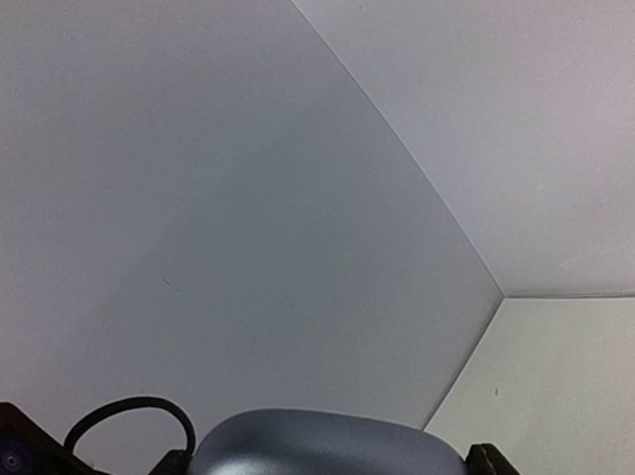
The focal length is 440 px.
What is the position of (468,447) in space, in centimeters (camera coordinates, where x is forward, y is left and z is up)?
(55.1, -21.3, -29.9)

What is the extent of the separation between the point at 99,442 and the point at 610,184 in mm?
700

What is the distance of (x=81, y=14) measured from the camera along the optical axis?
1.482ft

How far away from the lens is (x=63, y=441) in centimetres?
40.1

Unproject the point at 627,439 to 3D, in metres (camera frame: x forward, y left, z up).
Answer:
(0.386, -0.362, -0.235)

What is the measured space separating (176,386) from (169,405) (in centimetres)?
2.5

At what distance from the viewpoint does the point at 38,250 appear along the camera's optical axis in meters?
0.417

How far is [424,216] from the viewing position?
69.2 centimetres

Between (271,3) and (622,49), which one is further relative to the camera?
(271,3)

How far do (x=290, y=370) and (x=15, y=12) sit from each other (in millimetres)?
583

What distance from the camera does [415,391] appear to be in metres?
0.646

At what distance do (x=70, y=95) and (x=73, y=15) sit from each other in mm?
111

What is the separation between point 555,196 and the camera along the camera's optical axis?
0.556 meters

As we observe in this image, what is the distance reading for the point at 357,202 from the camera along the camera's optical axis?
62.9cm

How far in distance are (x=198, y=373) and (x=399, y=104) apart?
1.538 feet

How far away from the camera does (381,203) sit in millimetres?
650

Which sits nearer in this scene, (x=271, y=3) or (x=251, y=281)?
(x=251, y=281)

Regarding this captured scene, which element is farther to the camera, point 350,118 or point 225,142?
point 350,118

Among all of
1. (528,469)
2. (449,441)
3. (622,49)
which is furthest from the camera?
(449,441)

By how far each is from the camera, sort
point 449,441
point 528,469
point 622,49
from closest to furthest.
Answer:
point 622,49
point 528,469
point 449,441

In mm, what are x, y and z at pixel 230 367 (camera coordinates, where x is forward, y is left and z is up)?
(511, 106, -157)

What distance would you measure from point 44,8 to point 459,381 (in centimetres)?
81.8

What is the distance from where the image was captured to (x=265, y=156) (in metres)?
0.565
